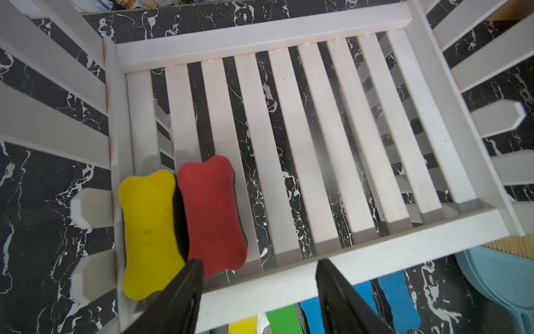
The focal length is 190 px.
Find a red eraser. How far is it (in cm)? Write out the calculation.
Position in the image: (212, 213)
Endpoints: (186, 221), (238, 212)
Size in the image = √((238 − 186)² + (221 − 212)²) = 53 px
True size ≈ 3.3 cm
Depth = focal length × true size / size in the image = 190 × 3.3 / 53 = 11.8 cm
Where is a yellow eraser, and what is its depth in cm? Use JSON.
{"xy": [149, 231], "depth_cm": 11.7}
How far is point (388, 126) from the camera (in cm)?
16.4
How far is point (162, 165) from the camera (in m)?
0.147
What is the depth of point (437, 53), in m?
0.165
